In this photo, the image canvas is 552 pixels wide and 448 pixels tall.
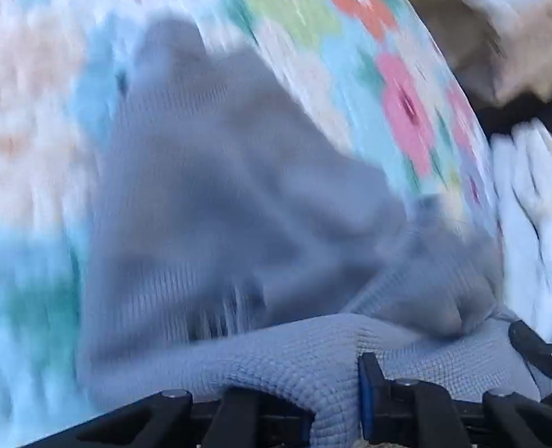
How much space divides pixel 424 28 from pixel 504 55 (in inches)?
10.99

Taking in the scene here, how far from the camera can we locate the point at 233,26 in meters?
0.288

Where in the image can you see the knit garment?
(235, 230)

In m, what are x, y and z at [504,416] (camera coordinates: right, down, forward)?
(0.045, 0.038, 0.071)

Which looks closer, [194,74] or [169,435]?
[169,435]

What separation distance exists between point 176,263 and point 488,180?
29.33 inches

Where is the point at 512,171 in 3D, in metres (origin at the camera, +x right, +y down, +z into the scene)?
(0.474, -0.117, 0.771)

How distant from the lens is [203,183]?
182mm

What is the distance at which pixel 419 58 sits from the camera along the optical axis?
1.923 feet

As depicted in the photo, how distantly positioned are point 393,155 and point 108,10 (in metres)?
0.305

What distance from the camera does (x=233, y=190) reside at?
18.3 centimetres

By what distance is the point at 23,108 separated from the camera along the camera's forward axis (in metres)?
0.156

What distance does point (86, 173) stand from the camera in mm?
176

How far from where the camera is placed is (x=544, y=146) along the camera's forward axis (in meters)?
0.747

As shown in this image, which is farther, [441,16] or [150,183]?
[441,16]

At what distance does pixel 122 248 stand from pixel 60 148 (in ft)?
0.180

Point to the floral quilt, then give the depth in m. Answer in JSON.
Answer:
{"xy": [361, 8], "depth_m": 0.477}

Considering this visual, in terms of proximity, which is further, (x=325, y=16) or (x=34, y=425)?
(x=325, y=16)

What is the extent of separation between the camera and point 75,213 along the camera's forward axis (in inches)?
6.60
